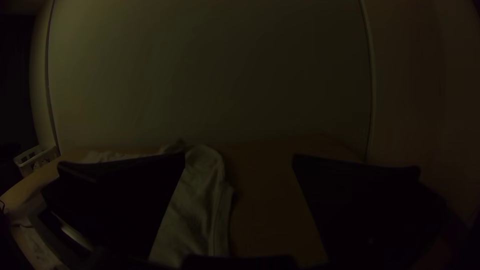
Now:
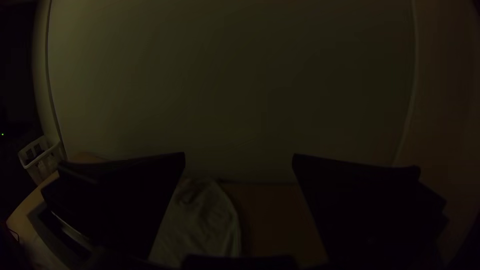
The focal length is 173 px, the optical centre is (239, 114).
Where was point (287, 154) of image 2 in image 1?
[263, 110]
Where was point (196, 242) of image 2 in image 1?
[182, 181]
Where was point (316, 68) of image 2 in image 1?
[273, 34]
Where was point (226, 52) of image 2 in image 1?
[203, 32]
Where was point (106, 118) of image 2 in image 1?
[104, 103]
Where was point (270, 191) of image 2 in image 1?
[252, 144]
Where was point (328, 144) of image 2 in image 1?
[298, 97]
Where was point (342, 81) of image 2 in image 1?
[297, 42]
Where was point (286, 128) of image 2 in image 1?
[257, 85]
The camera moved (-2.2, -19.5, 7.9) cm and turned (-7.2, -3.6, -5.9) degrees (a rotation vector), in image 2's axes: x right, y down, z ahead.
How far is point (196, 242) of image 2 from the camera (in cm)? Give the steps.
Match in image 1: (182, 181)
Lens distortion: too large to triangulate
Depth by eye: about 29.9 cm
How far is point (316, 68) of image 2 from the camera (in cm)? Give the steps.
Match in image 1: (273, 34)
Lens distortion: too large to triangulate
Depth by eye: about 39.7 cm
